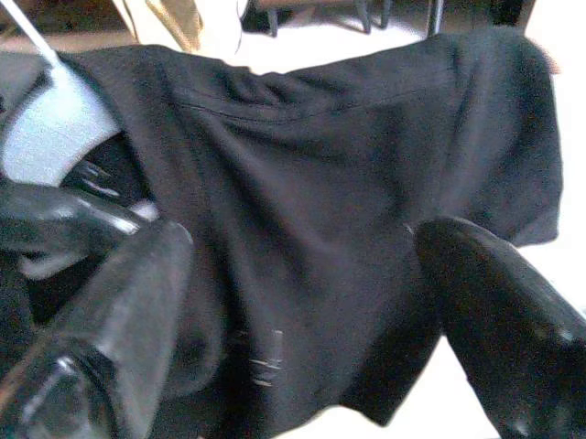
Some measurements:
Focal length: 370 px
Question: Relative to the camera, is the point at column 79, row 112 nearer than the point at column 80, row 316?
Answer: no

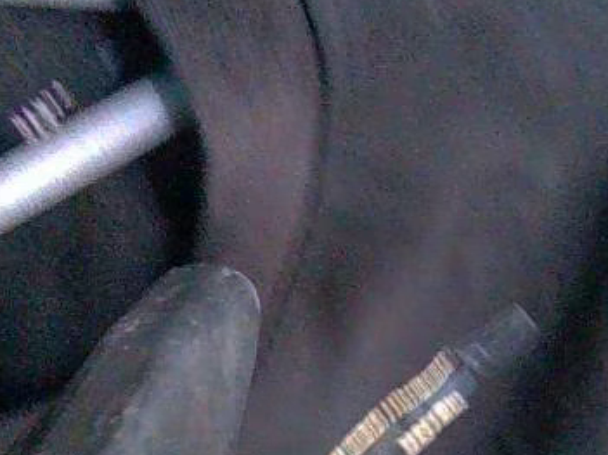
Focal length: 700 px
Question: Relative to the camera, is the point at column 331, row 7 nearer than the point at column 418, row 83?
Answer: yes

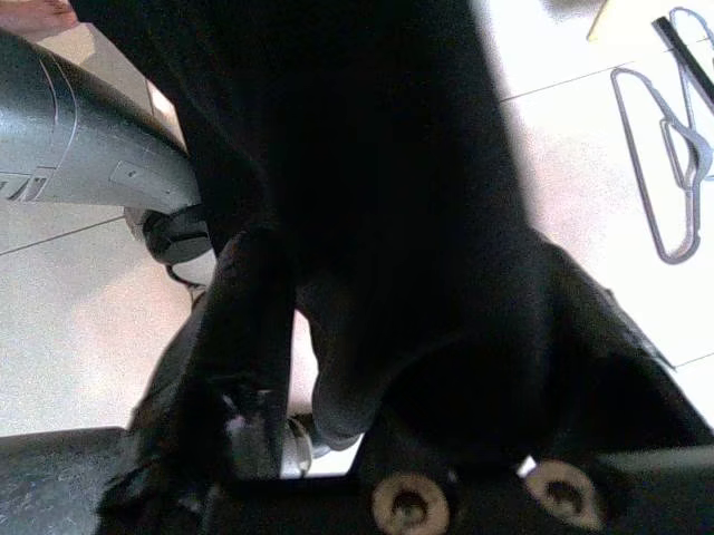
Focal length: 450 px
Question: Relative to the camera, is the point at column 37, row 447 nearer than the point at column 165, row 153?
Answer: yes

